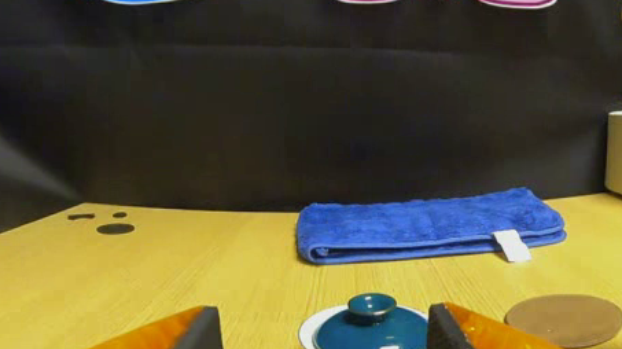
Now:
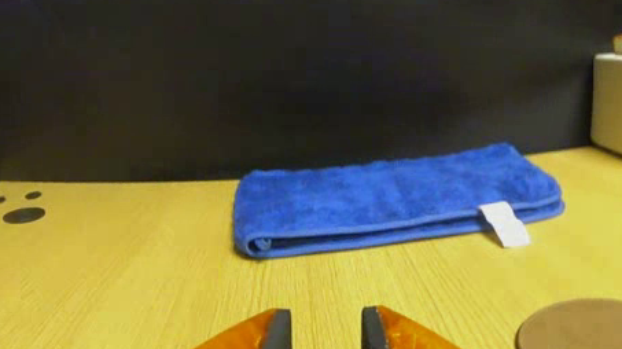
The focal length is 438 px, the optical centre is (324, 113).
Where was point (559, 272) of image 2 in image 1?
[548, 278]
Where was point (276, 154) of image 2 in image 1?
[331, 191]
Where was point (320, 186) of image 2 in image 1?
[367, 215]
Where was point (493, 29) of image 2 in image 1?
[516, 90]
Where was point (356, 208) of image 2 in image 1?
[395, 230]
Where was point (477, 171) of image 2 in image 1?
[495, 207]
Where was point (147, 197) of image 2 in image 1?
[221, 221]
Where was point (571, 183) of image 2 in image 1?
[580, 220]
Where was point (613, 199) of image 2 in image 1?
[616, 235]
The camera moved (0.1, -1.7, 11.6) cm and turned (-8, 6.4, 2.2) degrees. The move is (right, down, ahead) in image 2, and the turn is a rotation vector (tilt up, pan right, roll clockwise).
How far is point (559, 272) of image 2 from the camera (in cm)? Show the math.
In image 1: (548, 278)
Lens distortion: too large to triangulate
Estimated depth ≈ 27.5 cm
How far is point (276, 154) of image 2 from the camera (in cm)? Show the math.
In image 1: (331, 191)
Lens distortion: too large to triangulate
Estimated depth ≈ 55.4 cm
